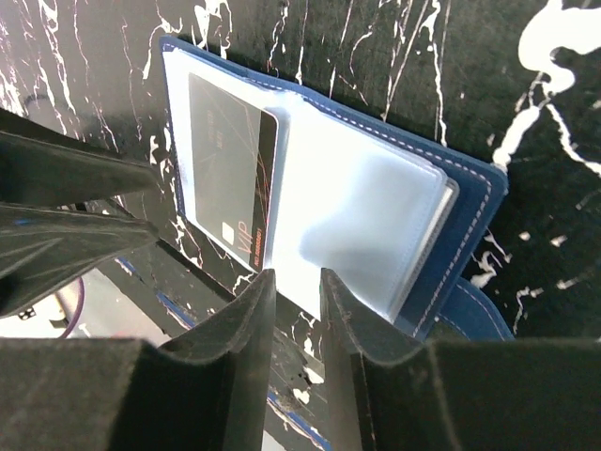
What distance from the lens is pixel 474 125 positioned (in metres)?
0.106

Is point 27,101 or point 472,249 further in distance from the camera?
point 27,101

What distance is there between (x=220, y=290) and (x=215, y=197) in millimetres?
97

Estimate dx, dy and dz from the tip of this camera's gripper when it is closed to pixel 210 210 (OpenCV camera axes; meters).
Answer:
(-0.046, -0.029, 0.047)

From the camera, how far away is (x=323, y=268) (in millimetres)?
155

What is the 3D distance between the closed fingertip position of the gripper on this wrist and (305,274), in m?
0.019

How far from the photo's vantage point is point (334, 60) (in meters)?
0.124

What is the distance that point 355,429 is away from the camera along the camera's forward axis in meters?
0.067

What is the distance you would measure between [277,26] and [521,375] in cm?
13.6

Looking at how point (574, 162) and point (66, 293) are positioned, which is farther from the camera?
point (66, 293)

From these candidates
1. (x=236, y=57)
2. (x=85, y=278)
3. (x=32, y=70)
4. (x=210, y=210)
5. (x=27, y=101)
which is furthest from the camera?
(x=85, y=278)

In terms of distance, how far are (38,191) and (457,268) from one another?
188 mm

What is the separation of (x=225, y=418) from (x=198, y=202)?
0.508 ft

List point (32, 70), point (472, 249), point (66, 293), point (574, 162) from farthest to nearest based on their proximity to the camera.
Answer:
1. point (66, 293)
2. point (32, 70)
3. point (472, 249)
4. point (574, 162)

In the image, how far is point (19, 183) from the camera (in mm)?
168

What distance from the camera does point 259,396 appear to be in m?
0.105

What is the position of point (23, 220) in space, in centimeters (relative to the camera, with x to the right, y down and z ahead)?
(-10.4, -0.3, 13.6)

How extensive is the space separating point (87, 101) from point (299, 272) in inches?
7.99

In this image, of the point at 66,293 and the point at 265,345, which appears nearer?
the point at 265,345

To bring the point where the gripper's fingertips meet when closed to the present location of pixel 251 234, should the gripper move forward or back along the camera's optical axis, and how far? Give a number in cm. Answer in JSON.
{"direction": "forward", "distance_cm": 3.0}

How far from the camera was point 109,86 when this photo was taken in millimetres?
227

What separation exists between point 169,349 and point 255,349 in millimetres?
30

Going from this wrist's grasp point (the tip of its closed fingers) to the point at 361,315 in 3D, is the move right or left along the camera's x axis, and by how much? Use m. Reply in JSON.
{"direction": "right", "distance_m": 0.017}

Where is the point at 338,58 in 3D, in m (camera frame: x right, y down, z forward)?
(0.013, -0.057, 0.123)

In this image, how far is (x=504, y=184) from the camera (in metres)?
0.102

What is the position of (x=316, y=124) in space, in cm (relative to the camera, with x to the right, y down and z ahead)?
(0.6, -3.6, 12.8)

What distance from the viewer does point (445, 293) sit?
0.413 feet
